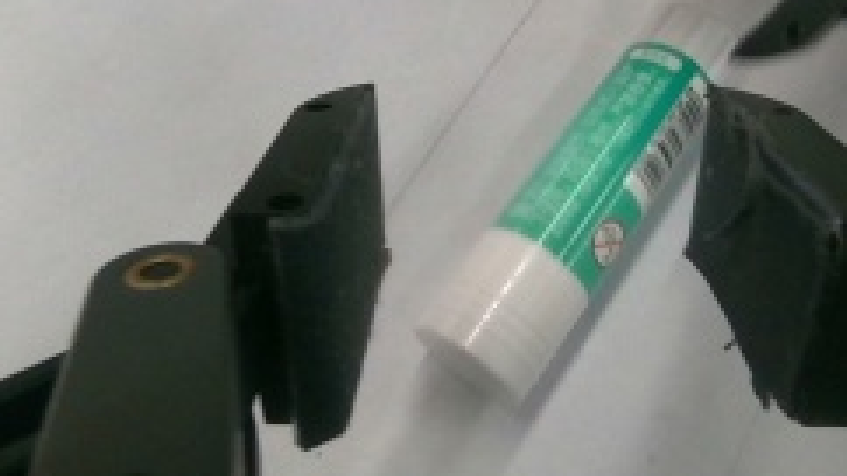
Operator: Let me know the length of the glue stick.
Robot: Around 4 inches.
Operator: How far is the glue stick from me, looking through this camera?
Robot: Around 6 inches.
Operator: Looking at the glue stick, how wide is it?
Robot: Around 1 inch.
